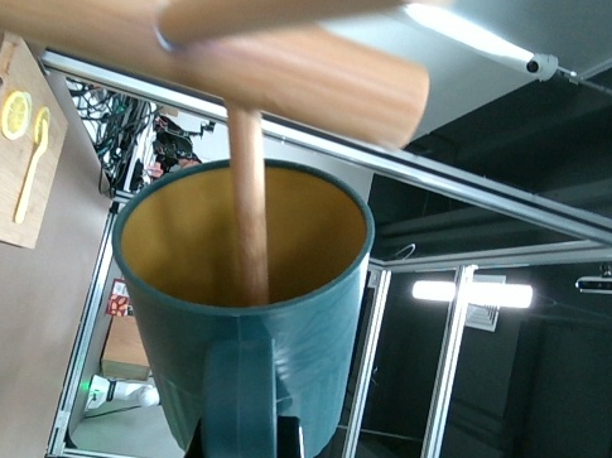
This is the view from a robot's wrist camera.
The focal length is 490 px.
Prompt: What depth would a depth sensor at the camera report for point (x=487, y=254)? [inches] No need to be exact.
Response: The depth at point (x=487, y=254) is 57 in.

Prompt: What's the length of the vector from the peg at (x=247, y=206) to point (x=319, y=435)? [inches] No need to be exact.
Response: Going straight from the peg at (x=247, y=206) to point (x=319, y=435) covers 3 in.

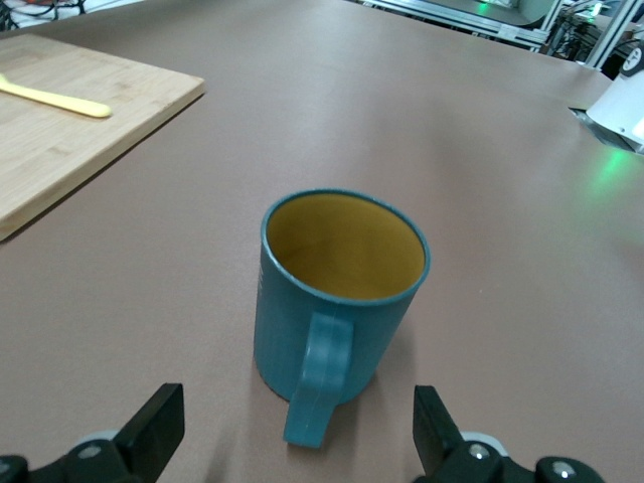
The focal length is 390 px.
Prompt: What depth would a depth sensor at the camera report for point (x=48, y=90)? [inches] No need to be exact.
Response: The depth at point (x=48, y=90) is 16 in.

Prompt: What's the length of the vector from point (x=542, y=16) to point (x=437, y=404)? [inches] No need to be exact.
Response: Going straight from point (x=542, y=16) to point (x=437, y=404) covers 86 in.

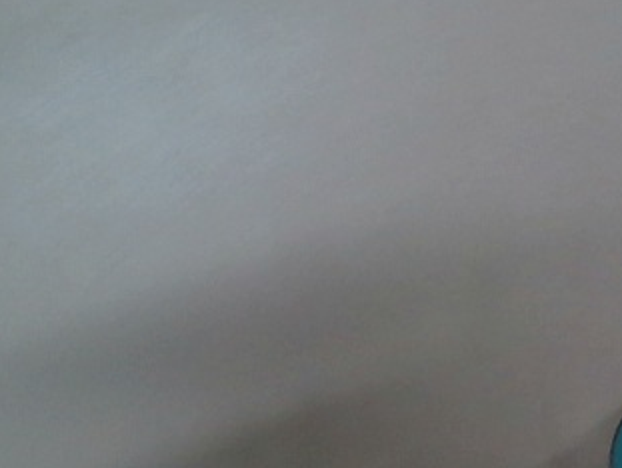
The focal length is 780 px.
Prompt: What depth would a depth sensor at the camera report for point (x=241, y=341)? [inches] No need to be exact.
Response: The depth at point (x=241, y=341) is 13 in.

Prompt: What's the length of the vector from point (x=383, y=385) to point (x=21, y=109)? [inches] No need to be exact.
Response: Going straight from point (x=383, y=385) to point (x=21, y=109) covers 7 in.

